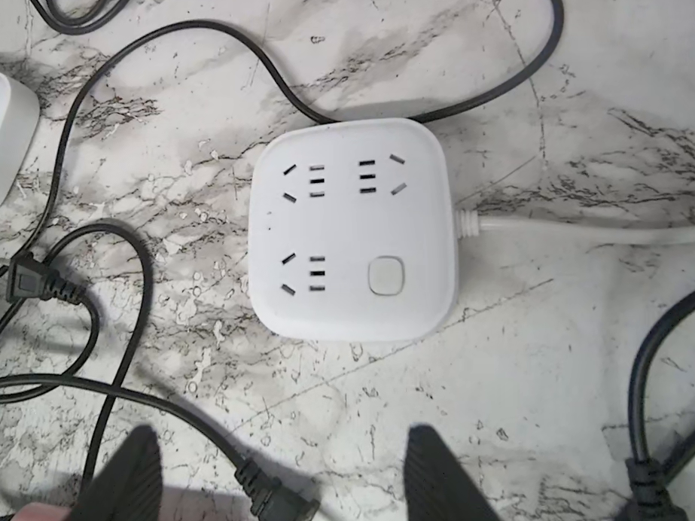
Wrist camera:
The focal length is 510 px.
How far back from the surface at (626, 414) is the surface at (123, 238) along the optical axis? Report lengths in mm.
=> around 71mm
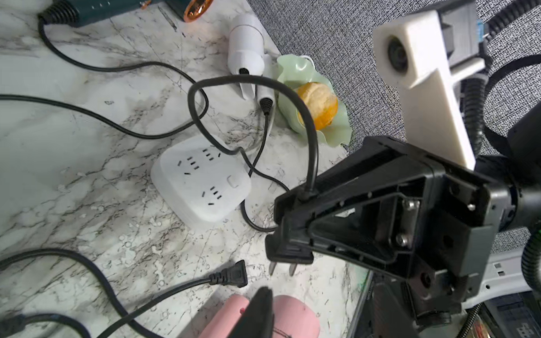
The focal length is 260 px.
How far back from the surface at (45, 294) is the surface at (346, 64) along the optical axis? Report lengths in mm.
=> around 413mm
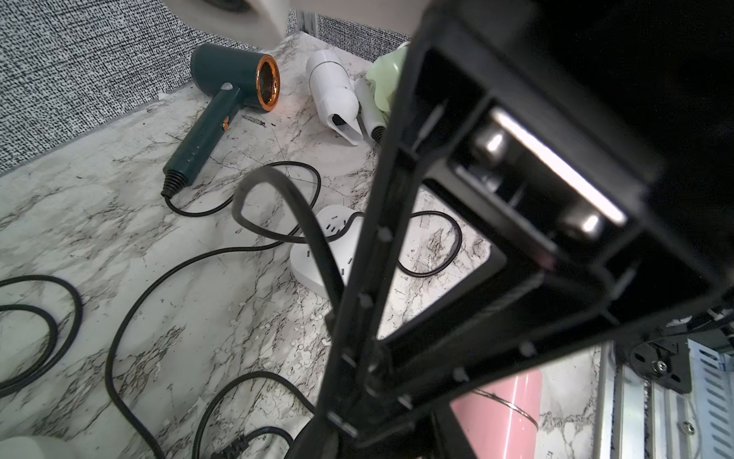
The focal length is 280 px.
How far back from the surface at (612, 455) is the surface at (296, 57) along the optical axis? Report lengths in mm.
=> around 332mm
